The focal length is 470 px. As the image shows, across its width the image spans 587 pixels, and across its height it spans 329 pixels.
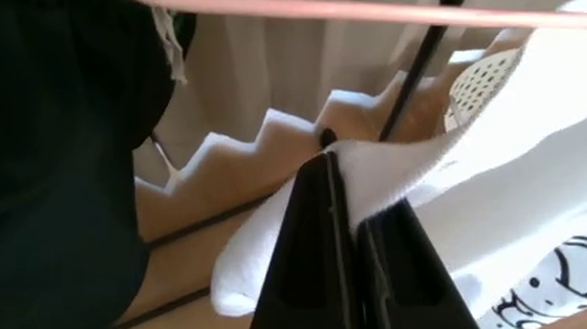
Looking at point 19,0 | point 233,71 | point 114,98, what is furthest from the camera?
point 233,71

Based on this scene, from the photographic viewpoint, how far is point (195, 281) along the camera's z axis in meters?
1.16

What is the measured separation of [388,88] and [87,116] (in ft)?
3.86

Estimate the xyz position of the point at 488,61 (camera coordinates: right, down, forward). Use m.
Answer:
(0.456, -0.241, 1.069)

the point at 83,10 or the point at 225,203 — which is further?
the point at 225,203

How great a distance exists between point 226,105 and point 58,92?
794 millimetres

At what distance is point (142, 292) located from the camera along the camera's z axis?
3.774 ft

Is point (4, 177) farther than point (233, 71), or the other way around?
point (233, 71)

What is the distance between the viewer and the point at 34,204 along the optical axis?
0.863 feet

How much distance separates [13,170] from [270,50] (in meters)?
0.81

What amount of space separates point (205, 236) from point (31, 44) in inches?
39.27

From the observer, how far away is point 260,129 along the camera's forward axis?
51.73 inches

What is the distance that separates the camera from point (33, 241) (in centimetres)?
27.9

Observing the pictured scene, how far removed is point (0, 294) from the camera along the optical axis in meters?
0.28

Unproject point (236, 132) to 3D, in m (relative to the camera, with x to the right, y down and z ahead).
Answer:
(-0.144, -0.083, 1.204)

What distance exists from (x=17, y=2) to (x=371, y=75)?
3.646 feet

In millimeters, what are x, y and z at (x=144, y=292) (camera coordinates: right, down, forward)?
(-372, 322, 1150)

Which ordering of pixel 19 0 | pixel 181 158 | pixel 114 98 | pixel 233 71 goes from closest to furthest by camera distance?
pixel 19 0 → pixel 114 98 → pixel 233 71 → pixel 181 158

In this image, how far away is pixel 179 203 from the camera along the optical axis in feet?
4.07

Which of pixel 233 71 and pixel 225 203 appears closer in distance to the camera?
pixel 233 71

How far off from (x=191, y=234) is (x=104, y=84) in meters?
0.95

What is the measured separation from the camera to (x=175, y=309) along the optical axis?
114.1 centimetres

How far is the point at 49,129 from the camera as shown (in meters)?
0.26
